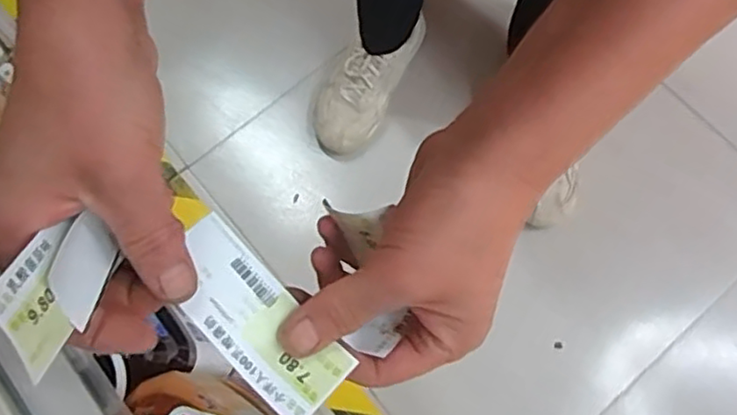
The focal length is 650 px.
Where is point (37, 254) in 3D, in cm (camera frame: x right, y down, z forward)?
(-11.4, 1.6, 22.2)

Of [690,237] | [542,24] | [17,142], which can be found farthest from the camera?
[690,237]

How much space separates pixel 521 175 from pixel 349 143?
25.20 inches

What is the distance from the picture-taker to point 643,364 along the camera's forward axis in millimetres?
855

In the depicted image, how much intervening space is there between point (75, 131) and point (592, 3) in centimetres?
19.8

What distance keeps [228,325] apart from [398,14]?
622mm

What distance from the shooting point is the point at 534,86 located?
255 mm

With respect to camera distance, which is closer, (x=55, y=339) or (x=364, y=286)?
(x=55, y=339)

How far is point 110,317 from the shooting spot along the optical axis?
0.826 feet

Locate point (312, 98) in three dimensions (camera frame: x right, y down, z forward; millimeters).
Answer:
(-80, -156, 936)

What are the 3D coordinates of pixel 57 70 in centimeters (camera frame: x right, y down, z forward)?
(-10.6, -4.6, 21.9)

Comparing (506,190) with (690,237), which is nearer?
(506,190)

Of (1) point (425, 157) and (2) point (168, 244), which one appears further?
(1) point (425, 157)

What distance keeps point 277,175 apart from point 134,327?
656 mm

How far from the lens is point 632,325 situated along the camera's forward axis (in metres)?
0.888

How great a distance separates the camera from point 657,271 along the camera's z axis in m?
0.917

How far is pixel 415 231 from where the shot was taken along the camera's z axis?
255 mm

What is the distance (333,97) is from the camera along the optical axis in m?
0.888

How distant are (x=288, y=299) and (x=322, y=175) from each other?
2.111 feet

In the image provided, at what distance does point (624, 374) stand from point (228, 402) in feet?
1.881

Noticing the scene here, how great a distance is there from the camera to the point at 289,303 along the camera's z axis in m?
0.278

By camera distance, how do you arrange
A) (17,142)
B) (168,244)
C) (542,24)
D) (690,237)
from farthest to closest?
1. (690,237)
2. (542,24)
3. (168,244)
4. (17,142)

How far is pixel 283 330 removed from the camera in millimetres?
271
